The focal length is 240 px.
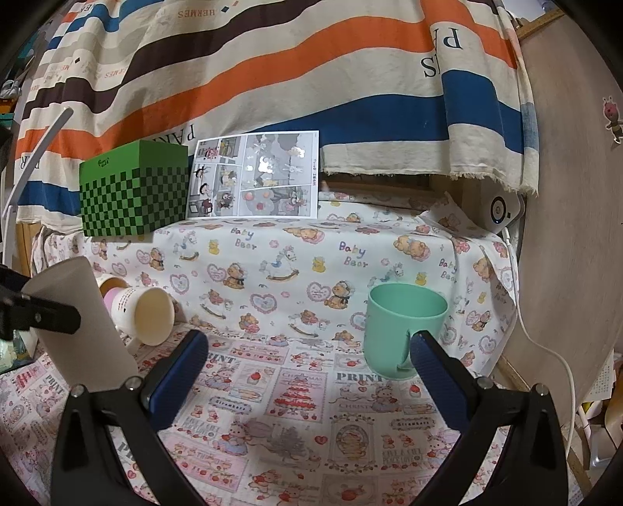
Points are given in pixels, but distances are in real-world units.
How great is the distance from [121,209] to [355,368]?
37.8 cm

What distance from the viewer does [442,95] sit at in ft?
0.723

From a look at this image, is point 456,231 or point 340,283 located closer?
point 340,283

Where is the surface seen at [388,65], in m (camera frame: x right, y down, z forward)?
(0.103, -0.260, 0.222)

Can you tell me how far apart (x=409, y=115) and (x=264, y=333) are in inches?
13.92

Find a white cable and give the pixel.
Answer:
(549, 351)

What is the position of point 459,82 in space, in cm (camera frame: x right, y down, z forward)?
(15.7, -19.0, 16.0)

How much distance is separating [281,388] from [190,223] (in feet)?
0.880

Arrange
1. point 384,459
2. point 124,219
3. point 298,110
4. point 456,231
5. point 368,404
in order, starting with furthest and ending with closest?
point 298,110 → point 456,231 → point 124,219 → point 368,404 → point 384,459

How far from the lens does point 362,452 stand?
5.76 inches

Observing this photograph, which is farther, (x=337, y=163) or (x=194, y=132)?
(x=194, y=132)

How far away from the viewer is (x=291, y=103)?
13.72 inches

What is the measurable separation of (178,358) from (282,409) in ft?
0.510

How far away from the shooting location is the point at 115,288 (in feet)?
0.891

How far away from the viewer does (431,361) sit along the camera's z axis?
0.082 metres

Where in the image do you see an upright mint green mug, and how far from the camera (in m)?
(401,323), 0.205 m

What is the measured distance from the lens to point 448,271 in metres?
0.271

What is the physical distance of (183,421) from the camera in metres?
0.160

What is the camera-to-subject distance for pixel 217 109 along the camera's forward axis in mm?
351
